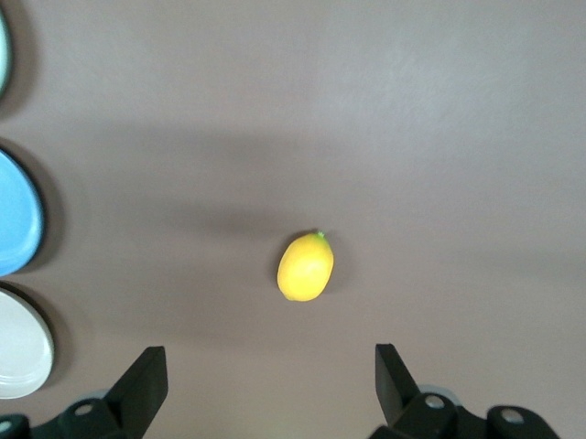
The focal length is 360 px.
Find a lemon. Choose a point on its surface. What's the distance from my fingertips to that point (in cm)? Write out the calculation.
Where the fingertips would meet: at (271, 349), depth ≈ 16.4 cm
Lemon: at (306, 267), depth ≈ 39.7 cm
Ahead = object depth - fingertip depth = 39.7 - 16.4 = 23.3 cm
Right of the fingertips ≈ 2.3 cm
Down from the fingertips ≈ -0.8 cm
Distance = √(ahead² + right² + down²) = √(23.3² + 2.3² + (-0.8)²) = 23.4 cm
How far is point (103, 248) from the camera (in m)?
0.49
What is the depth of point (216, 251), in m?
0.48
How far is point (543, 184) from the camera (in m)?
0.42
